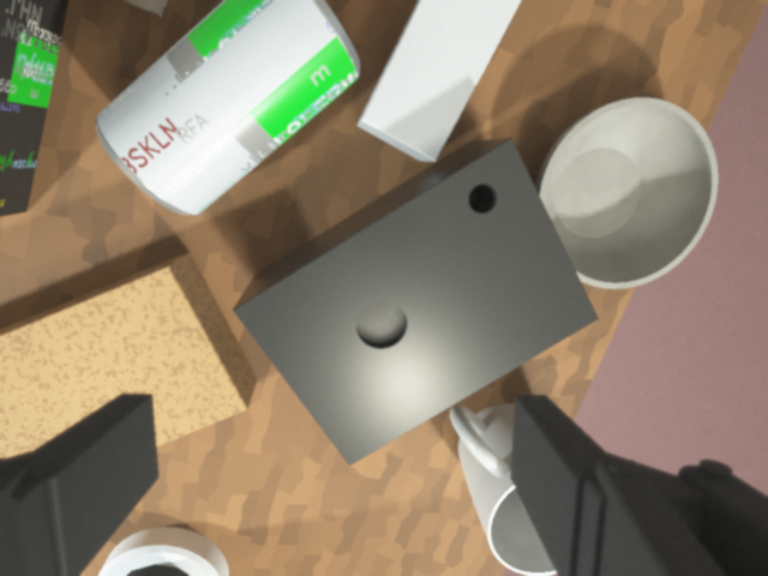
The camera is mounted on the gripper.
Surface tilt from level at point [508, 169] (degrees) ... 0
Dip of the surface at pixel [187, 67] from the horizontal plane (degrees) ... 28
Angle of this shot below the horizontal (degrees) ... 73
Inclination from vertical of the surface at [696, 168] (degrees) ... 16
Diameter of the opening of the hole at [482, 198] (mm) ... 14
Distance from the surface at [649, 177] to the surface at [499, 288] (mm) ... 148
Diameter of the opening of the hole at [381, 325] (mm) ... 27
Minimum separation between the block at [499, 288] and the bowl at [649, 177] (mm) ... 3
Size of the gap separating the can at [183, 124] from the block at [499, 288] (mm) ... 48
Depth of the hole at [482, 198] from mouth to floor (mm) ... 23
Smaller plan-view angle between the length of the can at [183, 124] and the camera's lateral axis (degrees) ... 39
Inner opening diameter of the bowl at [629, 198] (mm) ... 103
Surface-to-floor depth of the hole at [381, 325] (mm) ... 8
